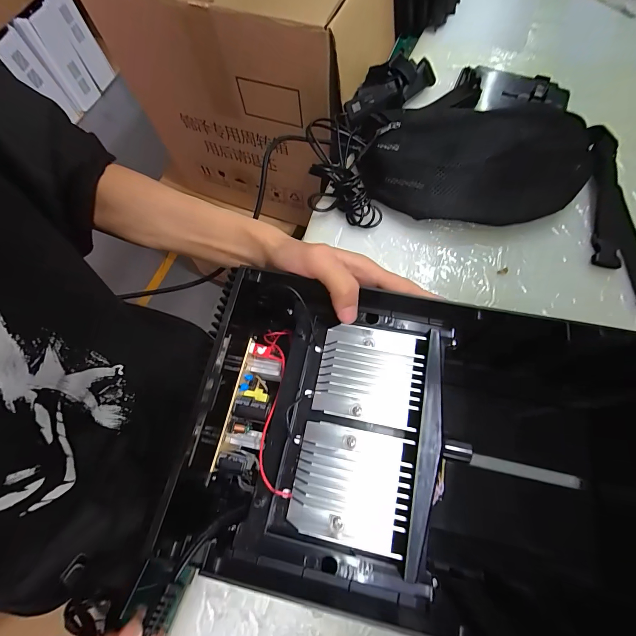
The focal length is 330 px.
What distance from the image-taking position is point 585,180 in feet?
1.29

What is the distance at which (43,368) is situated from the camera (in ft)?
0.81

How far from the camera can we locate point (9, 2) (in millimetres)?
1173

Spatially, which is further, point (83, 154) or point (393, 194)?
point (393, 194)

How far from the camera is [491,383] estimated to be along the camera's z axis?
329 mm

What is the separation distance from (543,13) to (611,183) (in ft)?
1.23

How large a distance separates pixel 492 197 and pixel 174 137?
0.62m

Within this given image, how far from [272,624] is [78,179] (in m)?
0.42

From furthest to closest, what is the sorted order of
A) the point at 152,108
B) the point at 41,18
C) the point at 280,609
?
the point at 41,18 > the point at 152,108 > the point at 280,609

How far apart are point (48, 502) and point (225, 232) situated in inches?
9.90

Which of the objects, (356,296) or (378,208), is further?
(378,208)

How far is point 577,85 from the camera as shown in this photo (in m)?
0.49

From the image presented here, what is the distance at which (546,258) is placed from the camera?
1.278ft

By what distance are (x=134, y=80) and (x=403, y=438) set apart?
0.73 metres

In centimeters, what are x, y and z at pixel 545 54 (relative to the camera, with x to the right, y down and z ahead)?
(36.2, -42.0, 52.4)

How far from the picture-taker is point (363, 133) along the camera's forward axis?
0.44 metres

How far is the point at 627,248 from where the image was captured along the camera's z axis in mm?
377

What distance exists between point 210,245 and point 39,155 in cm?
13.6

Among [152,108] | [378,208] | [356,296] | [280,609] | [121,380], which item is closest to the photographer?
[356,296]

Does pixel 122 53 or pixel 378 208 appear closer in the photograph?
pixel 378 208

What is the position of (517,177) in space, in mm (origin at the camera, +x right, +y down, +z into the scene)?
(226, -159, 373)

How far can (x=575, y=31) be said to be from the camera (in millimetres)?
536

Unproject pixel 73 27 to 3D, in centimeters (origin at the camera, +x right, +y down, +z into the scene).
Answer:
(-104.9, -124.9, 141.4)
